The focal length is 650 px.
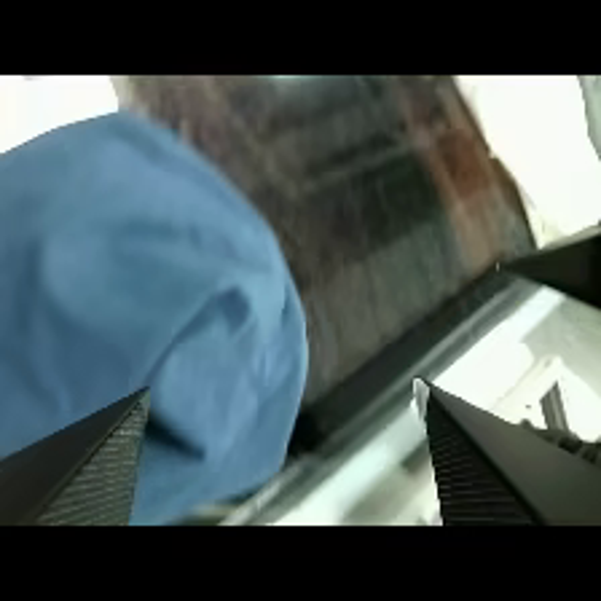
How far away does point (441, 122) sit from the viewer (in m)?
0.729

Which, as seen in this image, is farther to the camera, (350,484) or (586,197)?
(586,197)

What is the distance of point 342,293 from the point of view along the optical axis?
62.5cm

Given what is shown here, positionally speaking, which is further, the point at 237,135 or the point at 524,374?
the point at 524,374

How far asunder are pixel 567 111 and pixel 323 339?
1.842 feet

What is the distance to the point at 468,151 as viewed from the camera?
2.494 feet

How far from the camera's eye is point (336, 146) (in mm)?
623

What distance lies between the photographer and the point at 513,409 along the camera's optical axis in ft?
2.564

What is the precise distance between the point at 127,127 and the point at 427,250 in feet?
1.227

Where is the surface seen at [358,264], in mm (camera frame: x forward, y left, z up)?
(639, -77, 46)

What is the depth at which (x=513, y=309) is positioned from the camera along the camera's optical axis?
819mm

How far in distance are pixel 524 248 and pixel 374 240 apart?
29.0 cm

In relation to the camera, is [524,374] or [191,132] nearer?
[191,132]

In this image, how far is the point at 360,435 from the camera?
643 millimetres

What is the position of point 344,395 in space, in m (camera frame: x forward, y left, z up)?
(0.628, -0.063, -0.083)

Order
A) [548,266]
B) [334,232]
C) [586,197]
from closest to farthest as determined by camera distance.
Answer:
[548,266] < [334,232] < [586,197]

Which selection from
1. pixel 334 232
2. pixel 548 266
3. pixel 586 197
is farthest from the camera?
pixel 586 197

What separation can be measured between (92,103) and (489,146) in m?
0.511

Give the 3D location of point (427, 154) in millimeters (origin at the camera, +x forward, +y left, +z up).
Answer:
(713, -163, 173)

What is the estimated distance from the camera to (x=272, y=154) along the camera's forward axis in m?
0.572

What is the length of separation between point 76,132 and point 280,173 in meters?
0.199

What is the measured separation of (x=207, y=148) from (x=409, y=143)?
0.261 metres

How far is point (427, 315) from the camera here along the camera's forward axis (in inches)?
27.95
